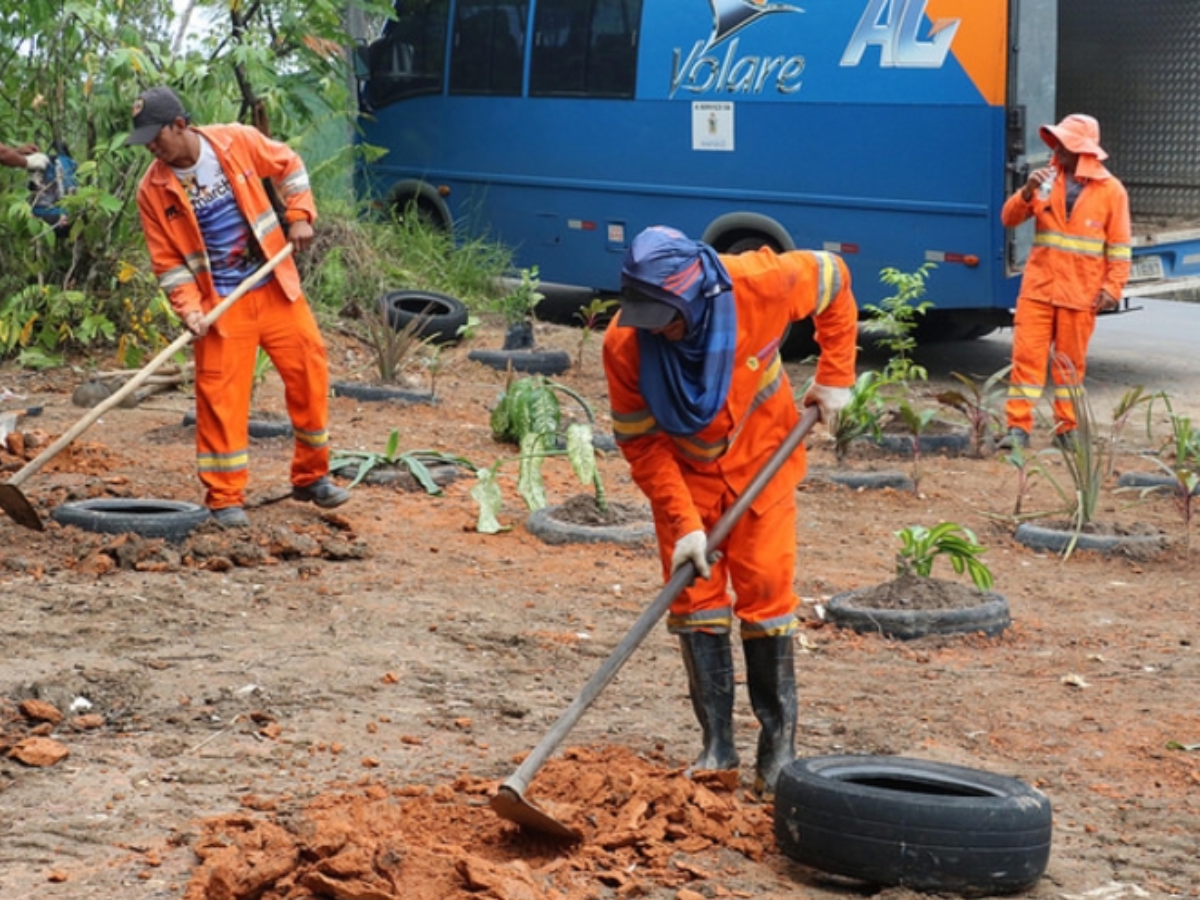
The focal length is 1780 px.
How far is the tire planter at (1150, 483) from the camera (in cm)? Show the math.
Edges: (1117, 479), (1176, 483)
Real size ≈ 30.2 cm
Size in the image = √((1176 - 1117)² + (483 - 479)²) = 59 px
Distance = focal length · real size / size in the image = 1780 · 30.2 / 59 = 911.1 cm
